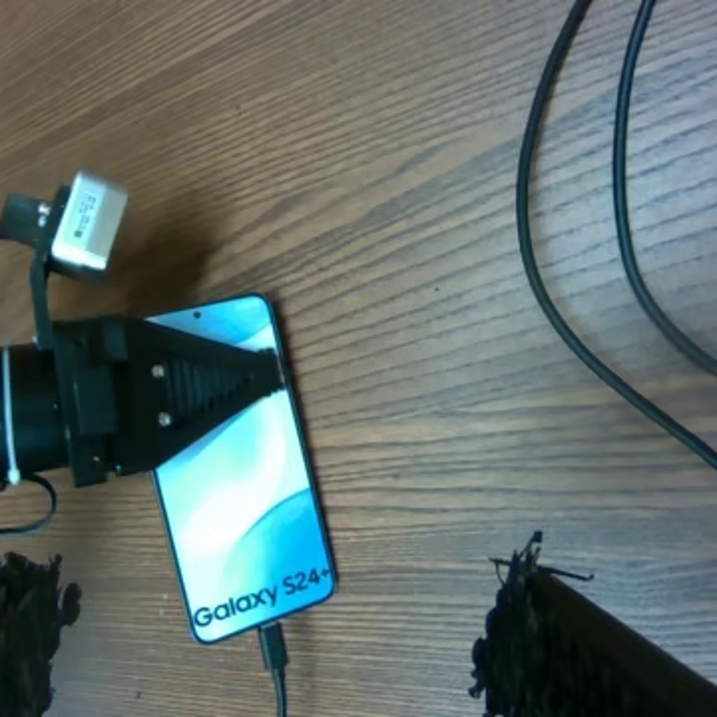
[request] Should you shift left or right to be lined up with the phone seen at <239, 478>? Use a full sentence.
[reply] Horizontally, the phone seen at <239, 478> is offset from the gripper to the left.
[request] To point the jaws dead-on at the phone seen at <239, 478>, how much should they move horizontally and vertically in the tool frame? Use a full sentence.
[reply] The in-plane displacement from the gripper axis to the phone seen at <239, 478> amounts to 0.9 inches left and 4.6 inches down.
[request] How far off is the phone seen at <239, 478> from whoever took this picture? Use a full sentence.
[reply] The picture puts the phone seen at <239, 478> at a depth of 12.6 inches.
